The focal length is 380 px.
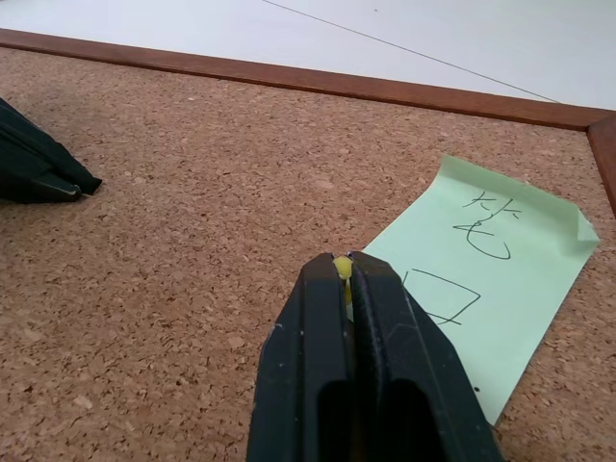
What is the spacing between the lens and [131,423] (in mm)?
81

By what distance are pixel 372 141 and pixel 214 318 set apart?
0.094 metres

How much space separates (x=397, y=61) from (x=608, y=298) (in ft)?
0.560

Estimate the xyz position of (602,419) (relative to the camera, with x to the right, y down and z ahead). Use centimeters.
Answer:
(6.5, 4.1, 8.2)

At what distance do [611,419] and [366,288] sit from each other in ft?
0.204

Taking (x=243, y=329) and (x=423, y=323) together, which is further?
(x=243, y=329)

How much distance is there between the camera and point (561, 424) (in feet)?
0.265

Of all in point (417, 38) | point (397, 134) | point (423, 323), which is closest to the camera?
point (423, 323)

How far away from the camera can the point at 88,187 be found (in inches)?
5.04

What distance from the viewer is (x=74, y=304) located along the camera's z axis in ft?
0.329

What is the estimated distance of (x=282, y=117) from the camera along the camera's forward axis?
162mm

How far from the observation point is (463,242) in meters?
0.115

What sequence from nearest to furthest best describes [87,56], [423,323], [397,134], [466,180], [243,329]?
[423,323] → [243,329] → [466,180] → [397,134] → [87,56]

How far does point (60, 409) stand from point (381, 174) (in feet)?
0.380

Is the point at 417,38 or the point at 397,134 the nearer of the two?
the point at 397,134

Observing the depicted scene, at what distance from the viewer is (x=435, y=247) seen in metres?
0.113

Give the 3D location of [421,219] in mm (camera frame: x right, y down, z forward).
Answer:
(38, -4, 121)

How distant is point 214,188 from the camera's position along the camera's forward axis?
0.431ft

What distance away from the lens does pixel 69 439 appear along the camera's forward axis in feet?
0.258

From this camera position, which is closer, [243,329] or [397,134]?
[243,329]

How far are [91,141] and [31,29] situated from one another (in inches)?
7.09

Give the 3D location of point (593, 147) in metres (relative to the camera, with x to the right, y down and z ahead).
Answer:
(0.114, -0.034, 0.147)
